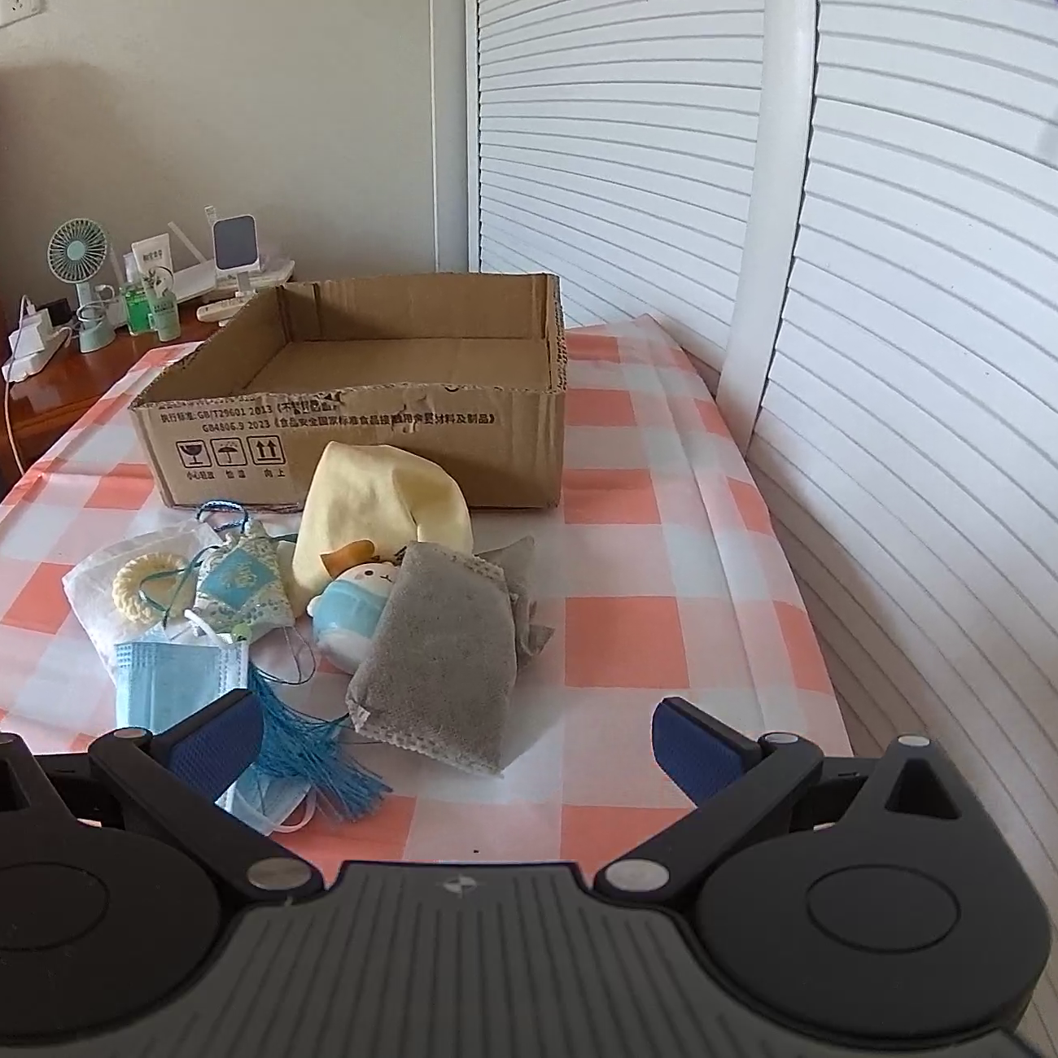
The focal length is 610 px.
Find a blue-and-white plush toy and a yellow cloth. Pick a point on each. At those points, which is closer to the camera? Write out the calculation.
Blue-and-white plush toy: pixel (351, 611), depth ≈ 24.3 cm
Yellow cloth: pixel (375, 497), depth ≈ 28.3 cm
Comparison: 24.3 < 28.3
Closer: blue-and-white plush toy
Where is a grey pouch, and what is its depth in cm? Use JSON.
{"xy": [448, 660], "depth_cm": 23.5}
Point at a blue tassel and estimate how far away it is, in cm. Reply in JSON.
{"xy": [310, 749], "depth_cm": 22.6}
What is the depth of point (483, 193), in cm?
93.5
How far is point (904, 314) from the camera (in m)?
0.271
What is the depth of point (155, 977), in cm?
3.5
